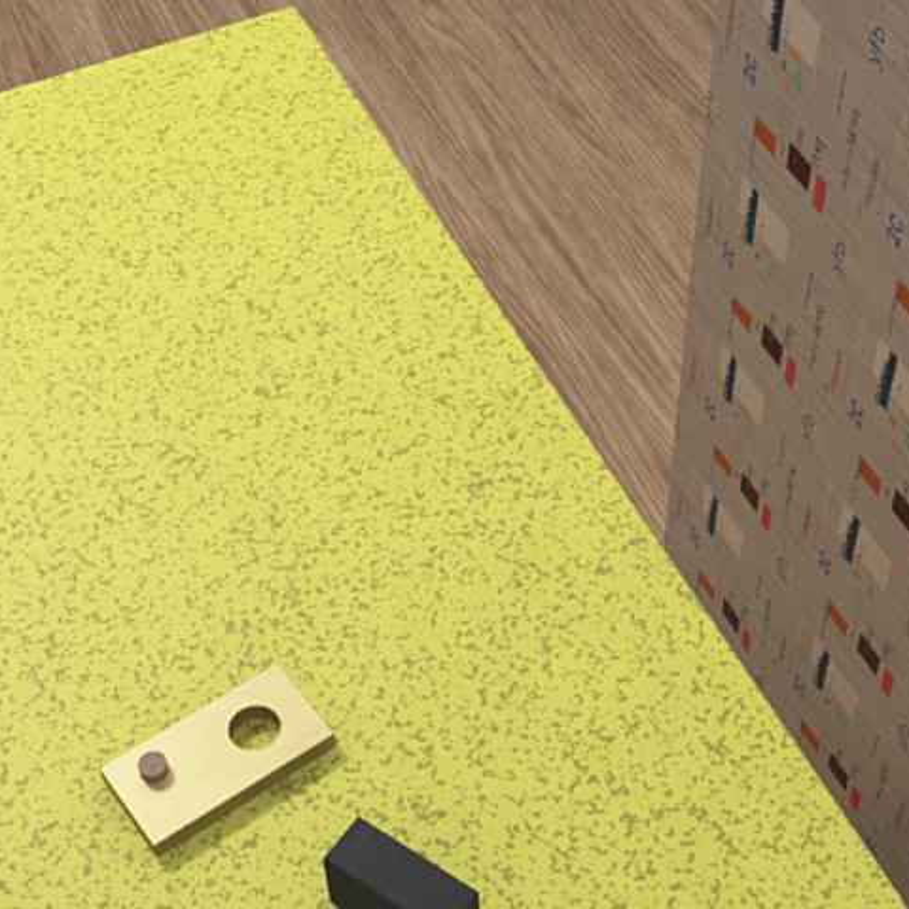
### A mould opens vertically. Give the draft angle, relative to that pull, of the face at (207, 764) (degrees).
90°.

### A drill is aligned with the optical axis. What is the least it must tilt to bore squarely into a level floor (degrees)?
40°.

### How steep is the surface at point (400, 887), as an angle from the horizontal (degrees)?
0°.

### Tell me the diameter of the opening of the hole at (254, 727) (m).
0.02 meters.

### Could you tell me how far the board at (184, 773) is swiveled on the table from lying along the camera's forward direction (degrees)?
56°.

